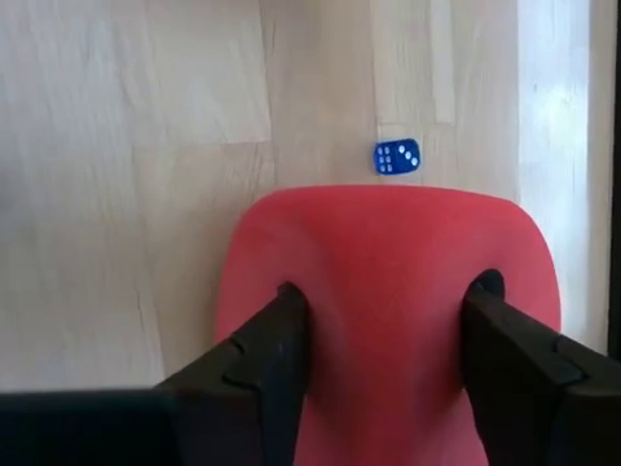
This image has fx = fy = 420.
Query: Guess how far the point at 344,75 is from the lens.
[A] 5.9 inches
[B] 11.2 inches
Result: [A] 5.9 inches
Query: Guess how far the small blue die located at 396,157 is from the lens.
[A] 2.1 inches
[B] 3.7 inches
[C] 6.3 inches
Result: [C] 6.3 inches
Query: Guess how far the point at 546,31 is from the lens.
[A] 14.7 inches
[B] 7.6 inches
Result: [B] 7.6 inches
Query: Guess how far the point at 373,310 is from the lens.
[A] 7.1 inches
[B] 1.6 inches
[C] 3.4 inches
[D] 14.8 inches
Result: [C] 3.4 inches
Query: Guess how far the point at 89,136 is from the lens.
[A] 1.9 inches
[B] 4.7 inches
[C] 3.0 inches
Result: [B] 4.7 inches
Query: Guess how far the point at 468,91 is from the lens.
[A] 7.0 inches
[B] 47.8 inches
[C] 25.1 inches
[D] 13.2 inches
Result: [A] 7.0 inches
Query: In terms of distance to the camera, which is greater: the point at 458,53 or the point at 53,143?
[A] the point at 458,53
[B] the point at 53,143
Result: [A] the point at 458,53
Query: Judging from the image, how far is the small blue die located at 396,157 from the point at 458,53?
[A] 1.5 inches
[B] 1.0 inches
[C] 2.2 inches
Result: [C] 2.2 inches
